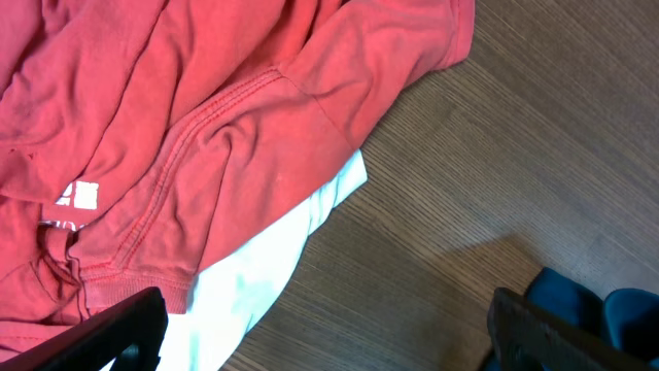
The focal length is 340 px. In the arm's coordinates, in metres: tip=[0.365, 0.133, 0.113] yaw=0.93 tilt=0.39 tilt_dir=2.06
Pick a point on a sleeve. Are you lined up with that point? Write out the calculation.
Sleeve: pixel (387, 40)
Going straight down, the gripper lands at: (295, 220)
Error right in the picture ≈ 0.051 m
Error up in the picture ≈ 0.107 m
Picture right, in the arm's axes = (cos(yaw), sin(yaw)) = (cos(0.93), sin(0.93)) = (0.598, 0.802)
Picture up, in the arm's axes = (-sin(yaw), cos(yaw)) = (-0.802, 0.598)
Move = error right · picture right + error up · picture up = 0.051 · (0.598, 0.802) + 0.107 · (-0.802, 0.598) = (-0.055, 0.105) m
Target = tip + move = (0.365, 0.133) + (-0.055, 0.105) = (0.310, 0.238) m
Distance to move = √((-0.055)² + 0.105²) = 0.119 m
Lined up (within 0.02 m)? 0.119 ≥ 0.02, so no
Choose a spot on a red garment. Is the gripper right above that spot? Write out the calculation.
Red garment: pixel (193, 107)
Going straight down, the gripper lands at: (295, 220)
Error right in the picture ≈ -0.055 m
Error up in the picture ≈ 0.065 m
Picture right, in the arm's axes = (cos(yaw), sin(yaw)) = (cos(0.93), sin(0.93)) = (0.598, 0.802)
Picture up, in the arm's axes = (-sin(yaw), cos(yaw)) = (-0.802, 0.598)
Move = error right · picture right + error up · picture up = -0.055 · (0.598, 0.802) + 0.065 · (-0.802, 0.598) = (-0.085, -0.005) m
Target = tip + move = (0.365, 0.133) + (-0.085, -0.005) = (0.280, 0.128) m
Distance to move = √((-0.085)² + (-0.005)²) = 0.085 m
Lined up (within 0.02 m)? 0.085 ≥ 0.02, so no
